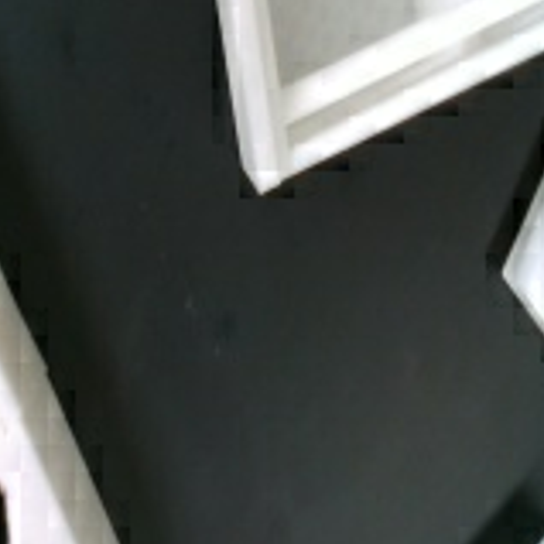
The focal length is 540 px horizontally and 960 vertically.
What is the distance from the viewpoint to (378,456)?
22.6 centimetres

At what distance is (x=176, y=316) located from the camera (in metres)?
0.209

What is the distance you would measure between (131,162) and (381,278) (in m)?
0.101

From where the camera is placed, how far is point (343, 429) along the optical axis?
223 mm

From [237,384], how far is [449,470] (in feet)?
0.299

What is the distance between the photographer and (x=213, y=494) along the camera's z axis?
8.58 inches

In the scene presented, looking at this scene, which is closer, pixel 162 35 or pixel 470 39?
pixel 470 39

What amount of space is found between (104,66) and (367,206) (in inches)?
4.14

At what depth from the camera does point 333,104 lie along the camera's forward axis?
0.156 metres

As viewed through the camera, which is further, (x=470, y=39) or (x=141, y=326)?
(x=141, y=326)

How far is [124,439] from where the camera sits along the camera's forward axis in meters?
0.211

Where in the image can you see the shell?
(371, 42)

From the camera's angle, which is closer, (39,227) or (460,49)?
(460,49)

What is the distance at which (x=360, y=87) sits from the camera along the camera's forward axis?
157mm

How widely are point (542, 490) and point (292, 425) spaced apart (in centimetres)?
10.9

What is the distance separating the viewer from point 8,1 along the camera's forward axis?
0.620ft

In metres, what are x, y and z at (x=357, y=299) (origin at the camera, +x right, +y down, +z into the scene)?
(0.034, 0.006, 0.218)

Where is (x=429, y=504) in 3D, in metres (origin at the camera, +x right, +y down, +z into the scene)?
(0.065, 0.054, 0.231)
